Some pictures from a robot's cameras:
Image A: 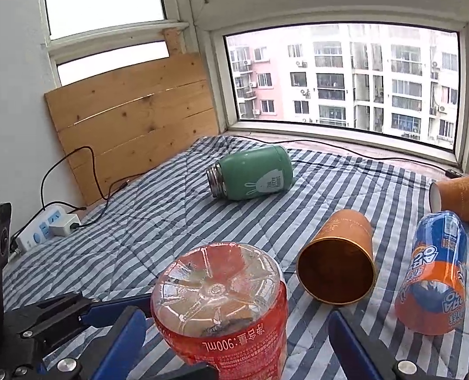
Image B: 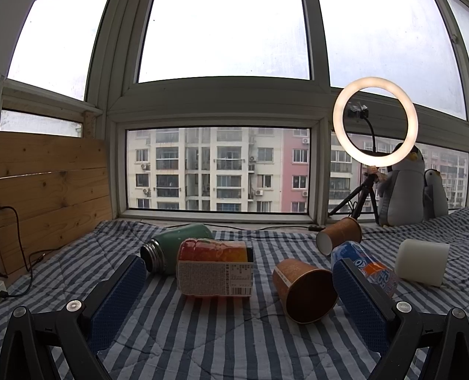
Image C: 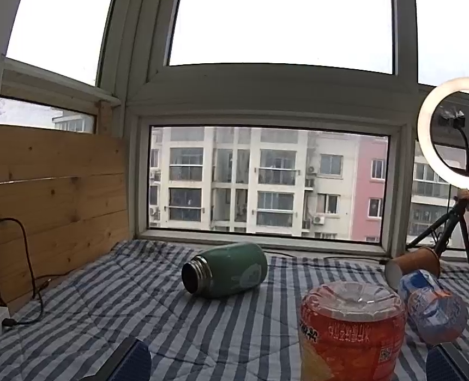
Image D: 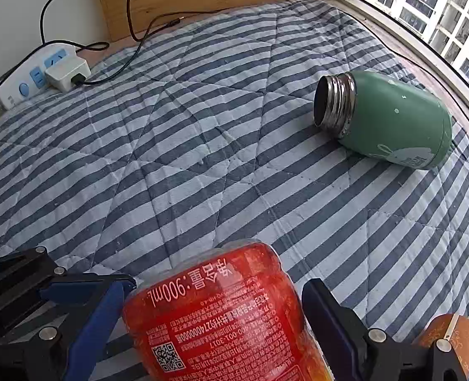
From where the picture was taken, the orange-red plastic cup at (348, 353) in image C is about 0.204m away.
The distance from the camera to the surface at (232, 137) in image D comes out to 0.218m.
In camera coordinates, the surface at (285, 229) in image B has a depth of 0.668m.
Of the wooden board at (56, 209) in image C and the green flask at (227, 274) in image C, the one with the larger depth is the wooden board.
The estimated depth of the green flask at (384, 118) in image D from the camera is 0.173m.
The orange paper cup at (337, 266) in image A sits 0.246m from the camera.
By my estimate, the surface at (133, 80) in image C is 0.858m from the camera.
